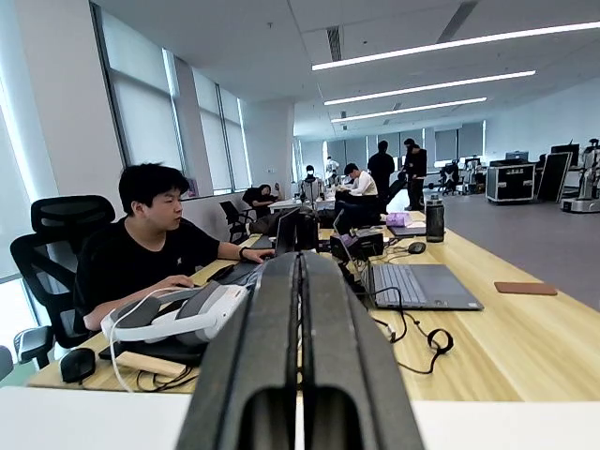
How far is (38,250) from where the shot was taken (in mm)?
1225

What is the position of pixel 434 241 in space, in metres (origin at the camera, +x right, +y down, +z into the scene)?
(0.637, -0.008, 1.342)

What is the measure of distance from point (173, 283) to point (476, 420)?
0.948 m

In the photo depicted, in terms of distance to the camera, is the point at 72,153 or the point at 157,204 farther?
the point at 72,153

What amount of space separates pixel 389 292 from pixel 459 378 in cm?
33.3

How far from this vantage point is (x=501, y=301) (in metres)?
0.718

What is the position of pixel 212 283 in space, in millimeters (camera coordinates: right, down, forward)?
(-200, 93, 653)

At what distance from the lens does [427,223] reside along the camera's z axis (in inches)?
52.83

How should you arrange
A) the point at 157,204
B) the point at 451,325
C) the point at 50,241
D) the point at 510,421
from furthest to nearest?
the point at 50,241
the point at 157,204
the point at 451,325
the point at 510,421

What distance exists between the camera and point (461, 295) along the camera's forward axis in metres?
0.746

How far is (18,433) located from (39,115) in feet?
4.809

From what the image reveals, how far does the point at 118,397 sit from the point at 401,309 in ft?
2.039

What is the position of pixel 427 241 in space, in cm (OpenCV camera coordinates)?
(60.9, -0.8, 134.7)

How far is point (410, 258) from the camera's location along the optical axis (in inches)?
44.46

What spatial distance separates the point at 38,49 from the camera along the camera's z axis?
1312mm

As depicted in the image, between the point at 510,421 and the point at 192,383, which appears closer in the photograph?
the point at 510,421

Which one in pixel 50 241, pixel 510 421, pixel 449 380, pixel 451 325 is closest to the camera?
pixel 510 421

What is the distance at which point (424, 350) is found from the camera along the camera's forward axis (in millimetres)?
555

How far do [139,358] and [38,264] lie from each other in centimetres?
101.9

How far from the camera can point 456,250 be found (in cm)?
116.9

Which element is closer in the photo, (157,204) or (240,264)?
(157,204)

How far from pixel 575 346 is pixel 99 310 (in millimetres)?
1242

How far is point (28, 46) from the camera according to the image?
1.267m
